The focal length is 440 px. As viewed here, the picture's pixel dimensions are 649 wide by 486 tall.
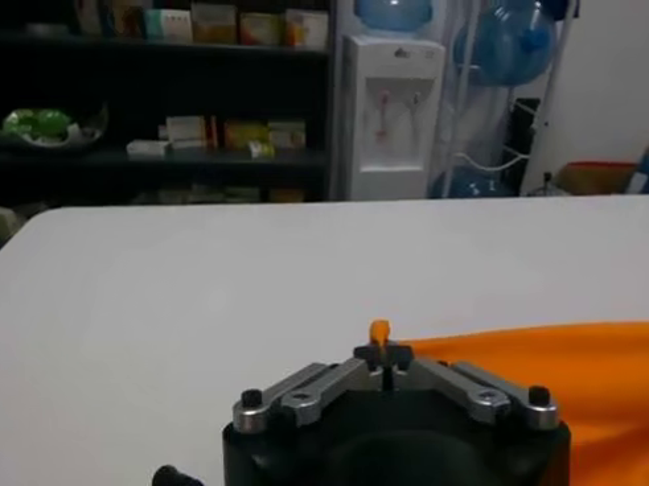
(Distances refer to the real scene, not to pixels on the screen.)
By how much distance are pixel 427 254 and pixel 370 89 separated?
1.083 metres

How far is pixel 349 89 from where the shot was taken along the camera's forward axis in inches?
58.24

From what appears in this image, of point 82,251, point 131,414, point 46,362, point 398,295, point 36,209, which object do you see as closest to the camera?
point 131,414

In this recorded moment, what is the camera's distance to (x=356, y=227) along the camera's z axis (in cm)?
50.4

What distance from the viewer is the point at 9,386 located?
0.308m

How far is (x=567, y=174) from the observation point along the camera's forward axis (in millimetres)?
1976

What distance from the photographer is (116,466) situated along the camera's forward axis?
0.257 meters

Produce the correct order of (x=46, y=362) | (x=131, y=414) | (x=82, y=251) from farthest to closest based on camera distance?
(x=82, y=251), (x=46, y=362), (x=131, y=414)

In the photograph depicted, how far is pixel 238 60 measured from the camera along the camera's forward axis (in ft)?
5.451

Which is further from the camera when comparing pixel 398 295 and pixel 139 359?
pixel 398 295

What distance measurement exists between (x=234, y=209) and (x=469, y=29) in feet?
4.081

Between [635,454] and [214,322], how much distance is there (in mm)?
304

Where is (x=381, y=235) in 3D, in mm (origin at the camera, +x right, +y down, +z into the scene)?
(65, -8, 490)

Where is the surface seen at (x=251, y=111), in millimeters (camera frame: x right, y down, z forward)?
(-283, -518, 1754)

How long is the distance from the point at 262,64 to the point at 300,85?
0.528ft

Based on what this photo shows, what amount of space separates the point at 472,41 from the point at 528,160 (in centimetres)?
50.6

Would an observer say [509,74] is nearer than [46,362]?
No

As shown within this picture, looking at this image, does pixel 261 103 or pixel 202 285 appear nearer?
pixel 202 285

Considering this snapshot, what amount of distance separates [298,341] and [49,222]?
0.338 m

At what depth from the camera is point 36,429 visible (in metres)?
0.278

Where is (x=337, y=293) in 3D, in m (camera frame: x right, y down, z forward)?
(0.013, 0.046, 0.398)

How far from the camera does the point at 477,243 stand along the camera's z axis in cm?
48.0

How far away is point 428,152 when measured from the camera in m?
1.556
